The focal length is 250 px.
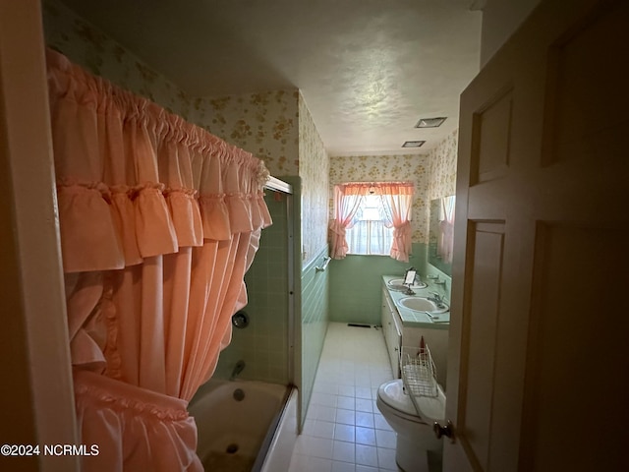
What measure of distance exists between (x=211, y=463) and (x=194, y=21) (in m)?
2.40

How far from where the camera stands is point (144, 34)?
115 cm

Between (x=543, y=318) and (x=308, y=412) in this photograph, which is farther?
(x=308, y=412)

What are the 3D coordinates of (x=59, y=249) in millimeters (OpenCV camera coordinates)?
(-347, 18, 342)

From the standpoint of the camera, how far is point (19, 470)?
0.30 meters

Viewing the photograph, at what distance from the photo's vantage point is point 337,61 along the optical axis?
1346 mm

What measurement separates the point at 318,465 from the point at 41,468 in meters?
1.74

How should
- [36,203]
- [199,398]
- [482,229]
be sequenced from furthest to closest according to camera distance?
1. [199,398]
2. [482,229]
3. [36,203]

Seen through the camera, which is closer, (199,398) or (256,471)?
(256,471)

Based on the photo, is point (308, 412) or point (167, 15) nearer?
point (167, 15)

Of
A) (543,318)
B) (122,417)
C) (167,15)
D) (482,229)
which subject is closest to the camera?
(543,318)

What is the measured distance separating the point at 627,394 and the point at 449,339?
61 centimetres

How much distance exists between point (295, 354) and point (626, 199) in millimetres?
1836

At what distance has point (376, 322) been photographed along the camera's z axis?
3.48 metres

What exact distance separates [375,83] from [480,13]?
62 centimetres

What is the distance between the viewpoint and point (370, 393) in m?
2.21

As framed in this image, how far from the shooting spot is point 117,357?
0.62 metres

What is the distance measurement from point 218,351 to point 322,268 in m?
1.79

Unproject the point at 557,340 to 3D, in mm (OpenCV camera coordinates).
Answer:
(444, 191, 458)

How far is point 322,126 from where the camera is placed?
2.31 m

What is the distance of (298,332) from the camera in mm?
1812

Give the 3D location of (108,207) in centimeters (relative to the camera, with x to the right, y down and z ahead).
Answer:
(-44, -6, 53)

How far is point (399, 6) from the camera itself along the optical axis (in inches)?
39.3
